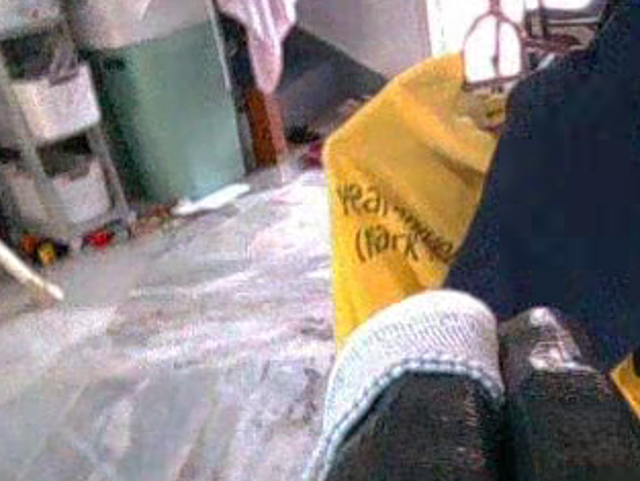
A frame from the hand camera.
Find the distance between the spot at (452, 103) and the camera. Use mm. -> 706 millimeters.
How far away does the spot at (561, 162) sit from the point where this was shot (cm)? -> 63.8 centimeters.
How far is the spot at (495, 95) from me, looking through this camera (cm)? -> 71.0 centimeters.
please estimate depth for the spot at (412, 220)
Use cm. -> 70.4 centimeters.
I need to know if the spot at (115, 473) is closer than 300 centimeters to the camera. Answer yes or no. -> Yes.
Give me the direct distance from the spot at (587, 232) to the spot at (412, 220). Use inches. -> 5.9 inches.
